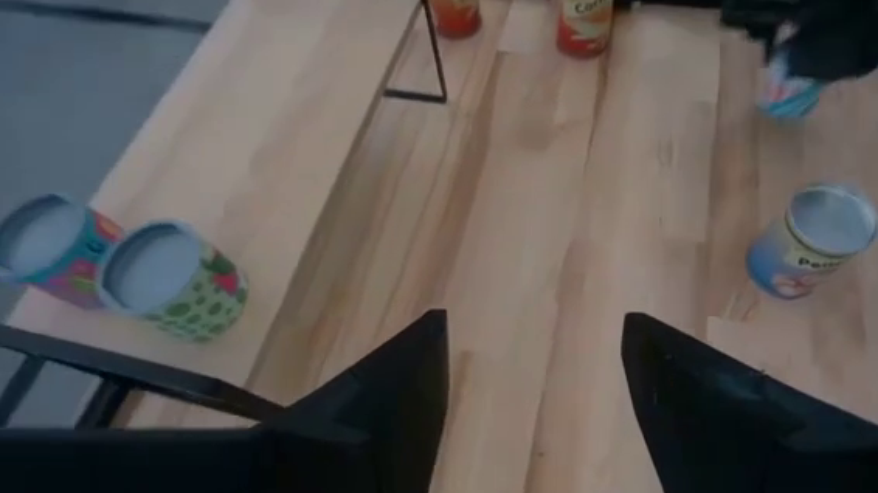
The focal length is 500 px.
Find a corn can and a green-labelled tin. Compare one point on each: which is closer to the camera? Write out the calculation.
Corn can: at (584, 2), depth ≈ 57.4 cm
Green-labelled tin: at (171, 281), depth ≈ 30.7 cm
Comparison: 30.7 < 57.4
Answer: green-labelled tin
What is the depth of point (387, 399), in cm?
6.7
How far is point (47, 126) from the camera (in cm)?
189.8
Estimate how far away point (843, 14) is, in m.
0.389
